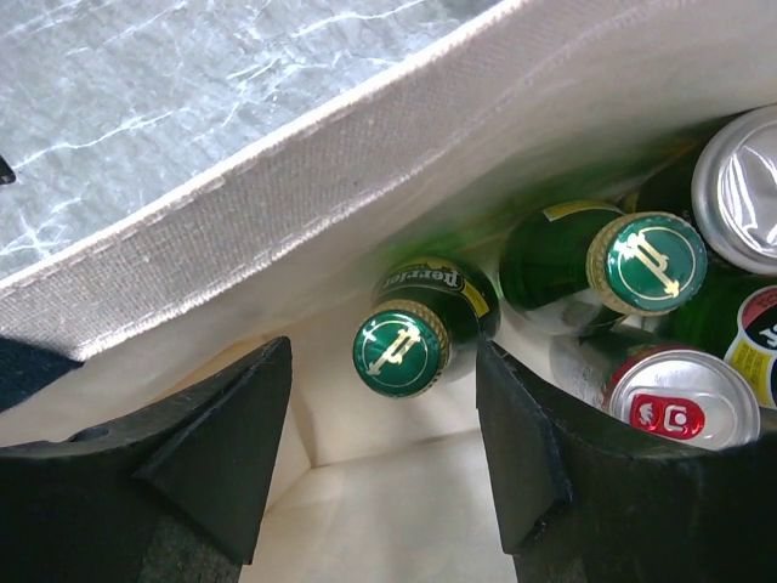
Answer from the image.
side offset from the fingertips to the red-marked can ... right 107 mm
range to the Perrier bottle at (419, 333) from gripper tips ... 21 mm
the green bottle at (730, 321) left-right relation to gripper ... right
remaining stroke from the jaw tips to the green bottle at (730, 321) ... 36 mm
